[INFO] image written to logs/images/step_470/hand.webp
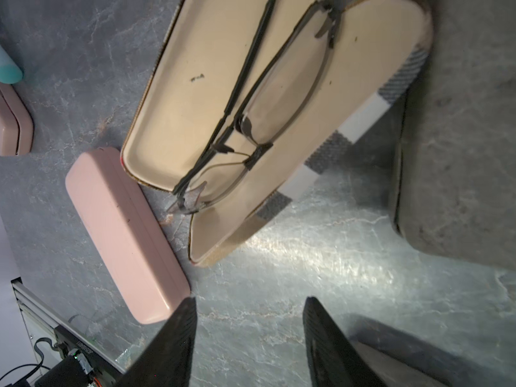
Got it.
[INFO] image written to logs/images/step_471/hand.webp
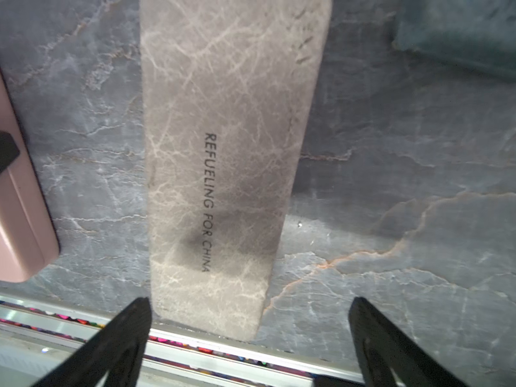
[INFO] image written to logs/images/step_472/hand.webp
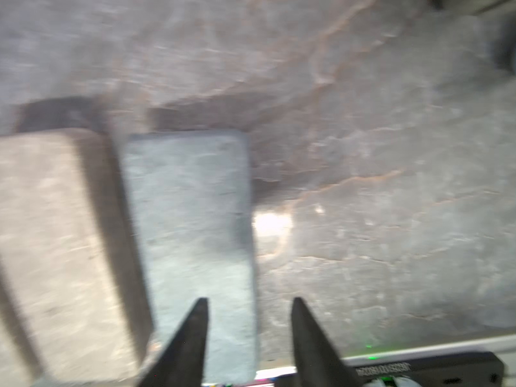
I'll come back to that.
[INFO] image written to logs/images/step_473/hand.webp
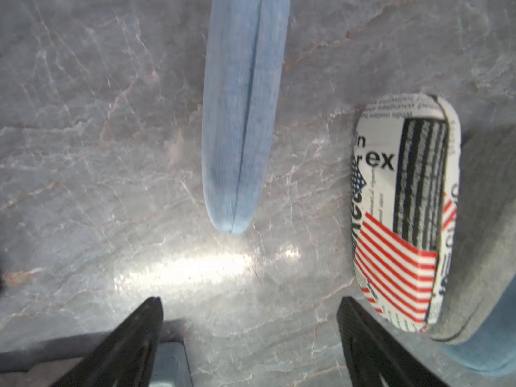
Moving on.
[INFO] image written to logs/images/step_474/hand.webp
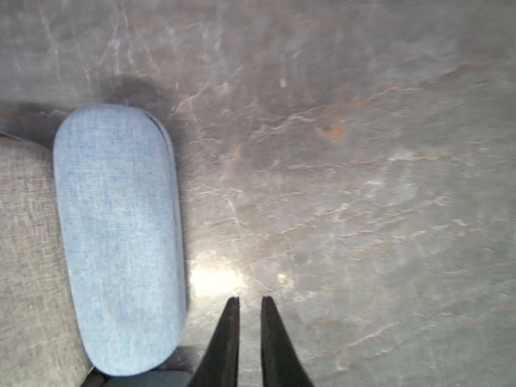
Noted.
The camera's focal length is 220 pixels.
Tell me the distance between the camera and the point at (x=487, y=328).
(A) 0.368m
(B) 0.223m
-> (B) 0.223m
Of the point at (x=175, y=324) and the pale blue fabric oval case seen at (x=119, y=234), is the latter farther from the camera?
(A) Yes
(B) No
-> (B) No
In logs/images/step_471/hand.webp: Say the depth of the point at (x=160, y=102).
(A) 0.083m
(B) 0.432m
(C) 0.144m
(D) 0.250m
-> (A) 0.083m
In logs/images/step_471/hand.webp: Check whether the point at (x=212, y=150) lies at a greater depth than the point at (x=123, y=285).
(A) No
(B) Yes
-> (A) No
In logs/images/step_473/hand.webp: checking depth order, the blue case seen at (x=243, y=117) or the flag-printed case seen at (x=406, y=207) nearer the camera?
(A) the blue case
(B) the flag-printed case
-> (A) the blue case
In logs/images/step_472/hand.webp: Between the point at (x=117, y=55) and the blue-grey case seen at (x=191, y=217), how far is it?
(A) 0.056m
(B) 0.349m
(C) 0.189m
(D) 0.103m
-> (D) 0.103m
